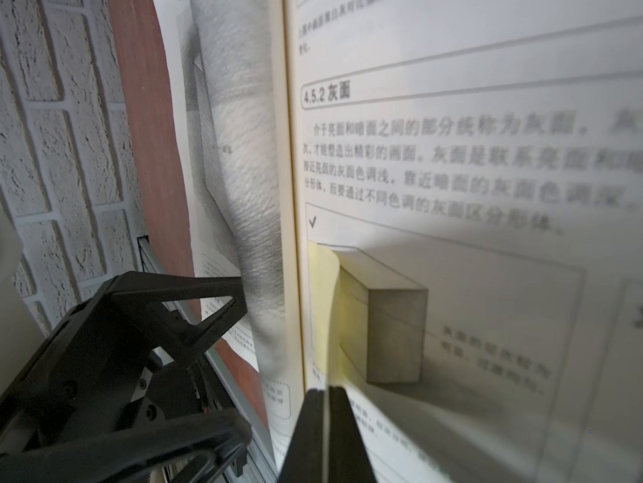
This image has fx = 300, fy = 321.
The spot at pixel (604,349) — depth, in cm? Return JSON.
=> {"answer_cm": 5.6}
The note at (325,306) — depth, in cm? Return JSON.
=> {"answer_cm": 11.9}
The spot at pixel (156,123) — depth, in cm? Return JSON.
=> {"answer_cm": 29.4}
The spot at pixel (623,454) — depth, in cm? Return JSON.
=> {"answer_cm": 5.8}
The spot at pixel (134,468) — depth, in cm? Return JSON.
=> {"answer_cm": 10.8}
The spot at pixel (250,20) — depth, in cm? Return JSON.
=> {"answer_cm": 9.7}
